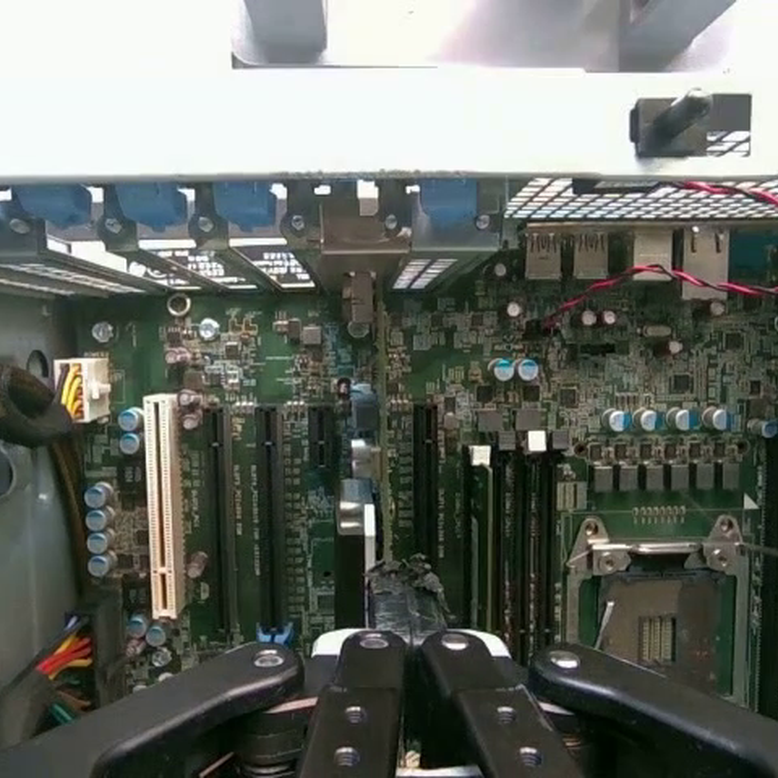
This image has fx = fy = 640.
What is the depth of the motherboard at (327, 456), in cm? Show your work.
Physical size: about 27.3 cm
Edge pixels: (87, 449), (764, 469)
Size in the image = sqrt((764 - 87)^2 + (469 - 449)^2) = 677 px
Distance = focal length * physical size / size in the image = 640 * 27.3 / 677 = 25.8 cm
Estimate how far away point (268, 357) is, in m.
0.252
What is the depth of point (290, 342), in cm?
25.2
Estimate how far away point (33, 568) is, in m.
0.228
